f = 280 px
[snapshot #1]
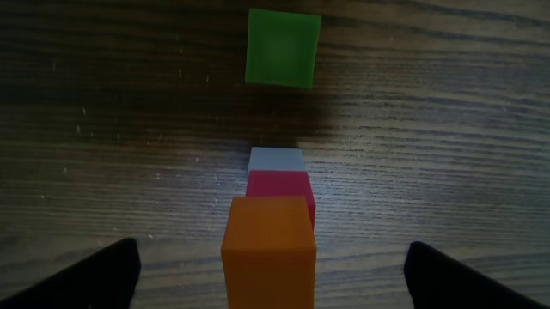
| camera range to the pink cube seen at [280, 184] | 11.4 cm |
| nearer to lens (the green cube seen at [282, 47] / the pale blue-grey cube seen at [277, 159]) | the green cube |
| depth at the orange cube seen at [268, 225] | 8.4 cm |
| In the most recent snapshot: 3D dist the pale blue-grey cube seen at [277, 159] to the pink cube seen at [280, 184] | 2.3 cm |
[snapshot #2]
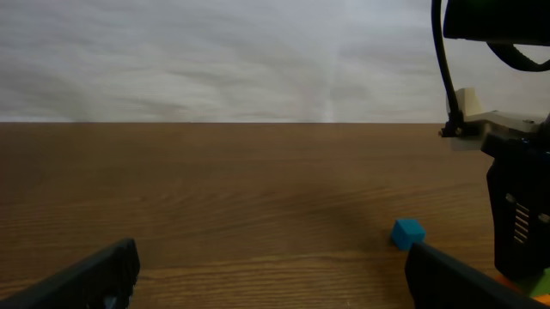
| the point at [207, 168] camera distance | 46.7 cm |
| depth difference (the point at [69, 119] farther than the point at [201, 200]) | 18.9 cm |
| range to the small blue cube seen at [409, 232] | 33.0 cm |
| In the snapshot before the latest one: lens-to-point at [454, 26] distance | 12.2 cm |
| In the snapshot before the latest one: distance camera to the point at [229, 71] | 13.0 cm |
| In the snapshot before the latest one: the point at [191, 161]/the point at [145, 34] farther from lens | the point at [191, 161] |
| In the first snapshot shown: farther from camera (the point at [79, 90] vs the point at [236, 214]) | the point at [79, 90] |
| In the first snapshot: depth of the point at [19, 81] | 13.2 cm |
